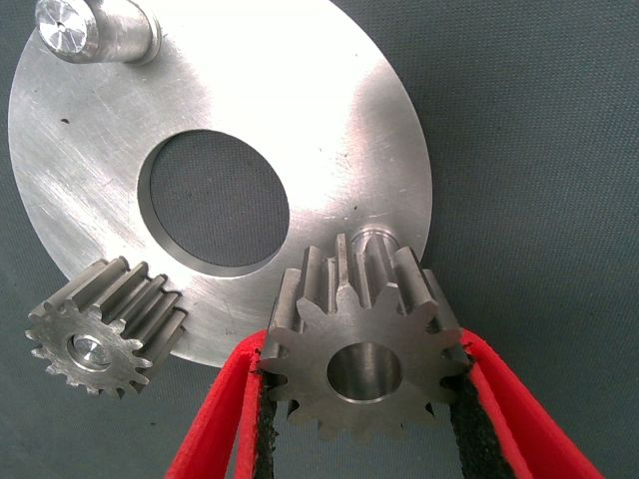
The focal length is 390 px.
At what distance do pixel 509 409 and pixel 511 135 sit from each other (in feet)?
0.246

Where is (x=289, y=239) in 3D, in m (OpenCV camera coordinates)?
(-0.011, -0.002, 0.124)

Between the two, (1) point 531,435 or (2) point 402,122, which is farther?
(2) point 402,122

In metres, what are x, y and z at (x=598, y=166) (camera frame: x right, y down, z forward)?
(0.079, -0.023, 0.109)

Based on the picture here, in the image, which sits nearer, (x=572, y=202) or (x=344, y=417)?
(x=344, y=417)

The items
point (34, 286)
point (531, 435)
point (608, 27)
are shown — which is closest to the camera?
point (531, 435)

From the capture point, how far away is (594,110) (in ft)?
0.337

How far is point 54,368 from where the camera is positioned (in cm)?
12.4

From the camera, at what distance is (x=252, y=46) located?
0.099 metres

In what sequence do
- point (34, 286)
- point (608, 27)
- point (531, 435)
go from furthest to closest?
point (34, 286)
point (608, 27)
point (531, 435)

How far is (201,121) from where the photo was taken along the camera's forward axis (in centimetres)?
10.9

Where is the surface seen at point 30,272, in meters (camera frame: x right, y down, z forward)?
(-0.117, 0.011, 0.152)

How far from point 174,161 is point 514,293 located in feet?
0.399

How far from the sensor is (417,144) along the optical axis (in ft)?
0.348

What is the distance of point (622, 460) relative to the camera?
0.521 feet

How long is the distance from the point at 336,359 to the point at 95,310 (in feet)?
0.246

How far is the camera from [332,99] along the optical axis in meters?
0.103

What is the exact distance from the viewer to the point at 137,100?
109 mm

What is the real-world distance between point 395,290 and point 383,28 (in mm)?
71

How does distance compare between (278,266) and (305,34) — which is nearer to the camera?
(305,34)

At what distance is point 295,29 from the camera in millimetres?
96

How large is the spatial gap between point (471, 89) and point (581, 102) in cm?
3.0

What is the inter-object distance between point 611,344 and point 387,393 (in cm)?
10.4
